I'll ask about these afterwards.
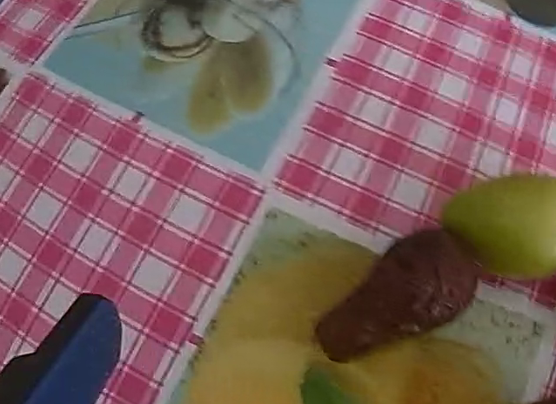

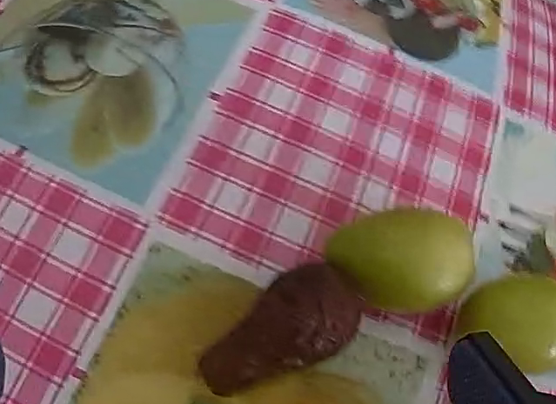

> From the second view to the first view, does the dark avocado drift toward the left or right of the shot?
Right.
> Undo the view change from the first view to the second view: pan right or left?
Left.
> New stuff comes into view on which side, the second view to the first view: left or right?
Left.
